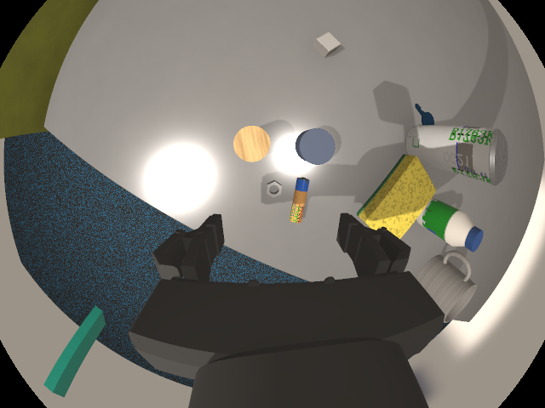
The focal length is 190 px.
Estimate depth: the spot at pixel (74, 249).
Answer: The z-distance from the camera to the spot at pixel (74, 249) is 117.4 cm.
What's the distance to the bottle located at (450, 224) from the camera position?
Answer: Relative to the camera, the bottle located at (450, 224) sits at a depth of 16.4 cm.
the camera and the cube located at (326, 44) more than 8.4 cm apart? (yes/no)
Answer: Yes
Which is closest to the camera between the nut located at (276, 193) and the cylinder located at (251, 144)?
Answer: Comparing the nut located at (276, 193) with the cylinder located at (251, 144), the nearer to the camera is the cylinder.
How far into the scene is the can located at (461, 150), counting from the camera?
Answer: In camera coordinates, the can located at (461, 150) has a depth of 11.0 cm.
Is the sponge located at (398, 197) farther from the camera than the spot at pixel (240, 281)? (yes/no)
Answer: No
